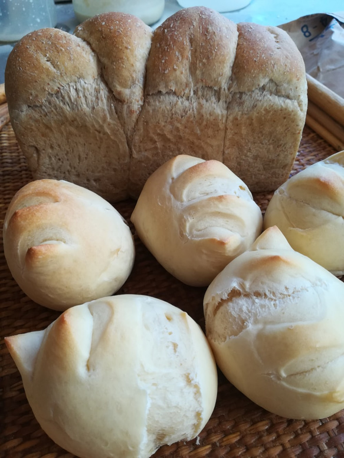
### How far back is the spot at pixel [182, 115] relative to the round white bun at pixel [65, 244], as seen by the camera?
55 millimetres.

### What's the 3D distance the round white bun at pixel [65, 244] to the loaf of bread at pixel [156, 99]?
117 millimetres.

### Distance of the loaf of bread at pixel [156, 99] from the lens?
360 millimetres.

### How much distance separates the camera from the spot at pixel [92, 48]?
350 millimetres.

